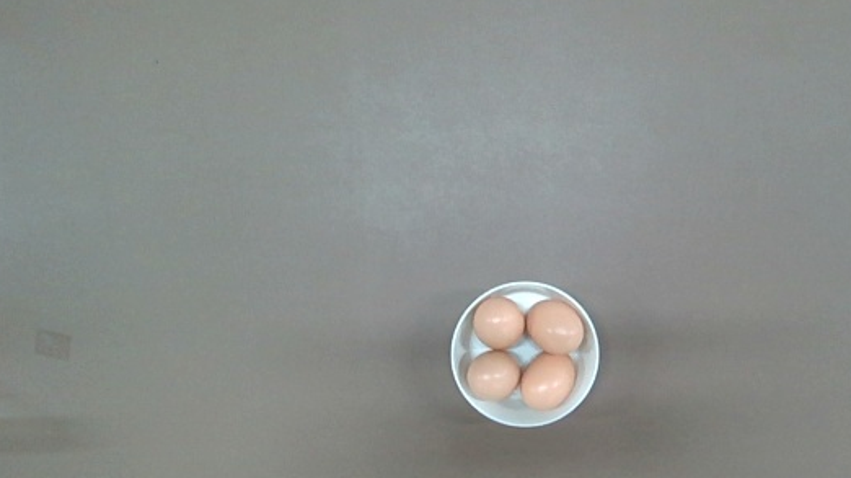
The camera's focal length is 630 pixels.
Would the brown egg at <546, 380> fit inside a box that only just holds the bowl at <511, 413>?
yes

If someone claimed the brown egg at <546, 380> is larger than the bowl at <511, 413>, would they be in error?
yes

